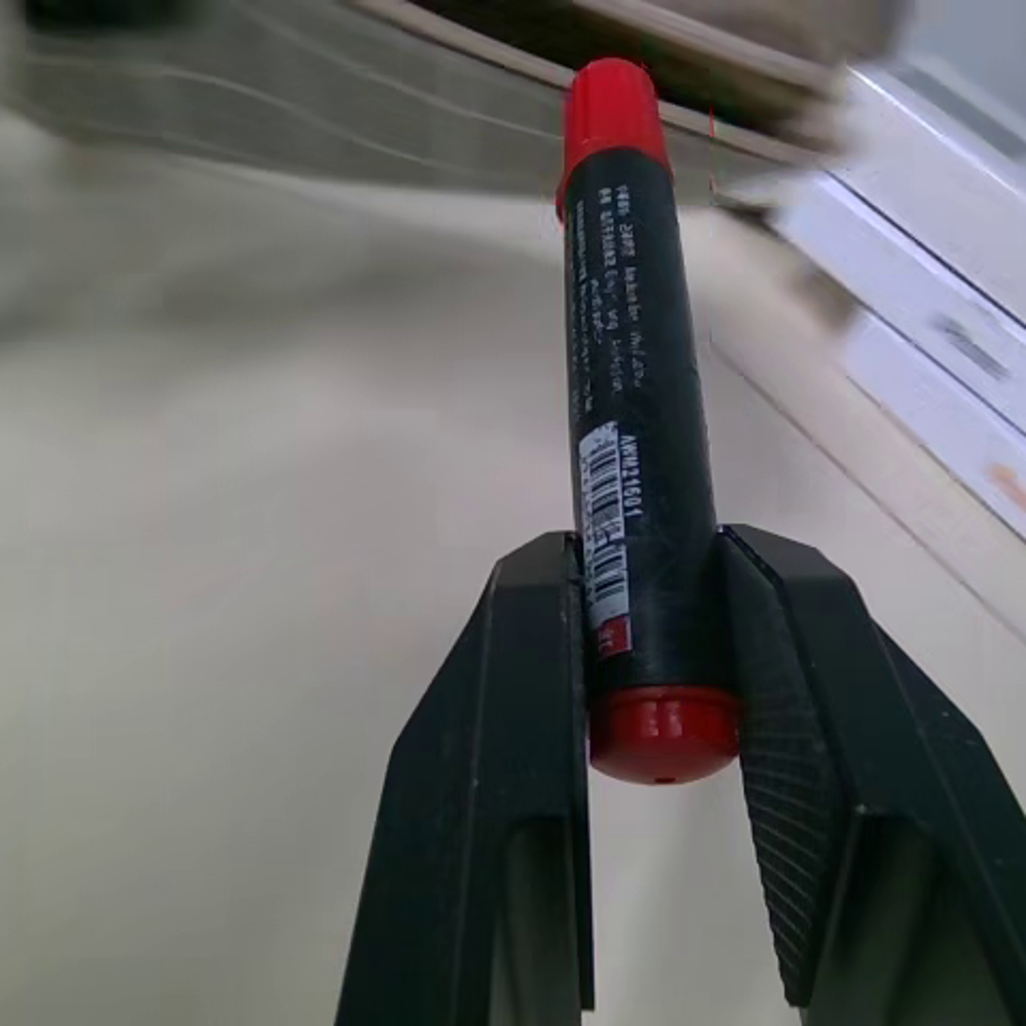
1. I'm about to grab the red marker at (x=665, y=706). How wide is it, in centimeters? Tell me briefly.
1.6 centimeters, roughly.
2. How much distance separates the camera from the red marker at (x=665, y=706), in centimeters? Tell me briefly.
7.9 centimeters from the camera.
